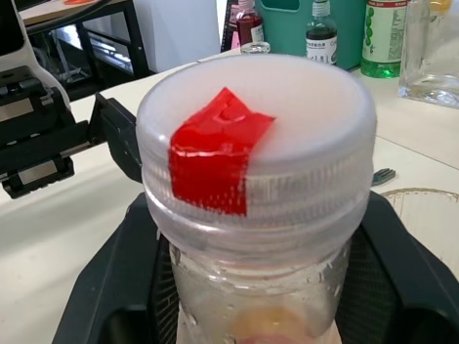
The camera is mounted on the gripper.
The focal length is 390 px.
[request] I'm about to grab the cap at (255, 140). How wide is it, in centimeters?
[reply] 3.6 centimeters
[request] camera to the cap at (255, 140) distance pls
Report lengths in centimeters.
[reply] 5.5 centimeters
